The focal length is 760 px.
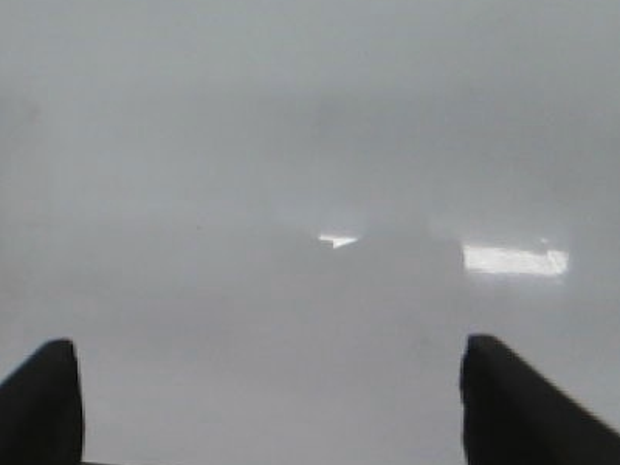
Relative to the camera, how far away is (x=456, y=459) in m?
0.278

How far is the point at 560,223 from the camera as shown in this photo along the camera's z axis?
10.67 inches

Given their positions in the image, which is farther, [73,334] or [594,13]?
[73,334]

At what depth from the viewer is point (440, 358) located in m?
0.277

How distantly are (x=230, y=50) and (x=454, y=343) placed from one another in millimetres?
135

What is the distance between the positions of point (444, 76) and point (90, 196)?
140mm

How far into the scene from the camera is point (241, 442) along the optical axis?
28.6 centimetres

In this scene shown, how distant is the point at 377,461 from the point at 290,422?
34 millimetres

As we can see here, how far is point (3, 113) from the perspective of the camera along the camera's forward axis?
291 mm

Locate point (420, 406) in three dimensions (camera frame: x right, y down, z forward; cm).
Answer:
(3.9, 6.2, 27.9)

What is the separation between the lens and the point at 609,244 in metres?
0.270

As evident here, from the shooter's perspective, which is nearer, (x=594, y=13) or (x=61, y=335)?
(x=594, y=13)

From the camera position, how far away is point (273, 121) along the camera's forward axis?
0.917 feet

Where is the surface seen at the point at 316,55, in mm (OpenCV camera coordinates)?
(3, -65, 277)

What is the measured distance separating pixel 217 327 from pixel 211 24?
114 mm

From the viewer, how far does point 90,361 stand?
0.291 m

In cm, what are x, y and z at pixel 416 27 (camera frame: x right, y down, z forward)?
(3.8, -7.4, 27.2)

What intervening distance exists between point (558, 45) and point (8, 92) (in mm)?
206

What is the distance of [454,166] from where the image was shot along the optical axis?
0.274 m

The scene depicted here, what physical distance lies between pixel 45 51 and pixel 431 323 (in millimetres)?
178
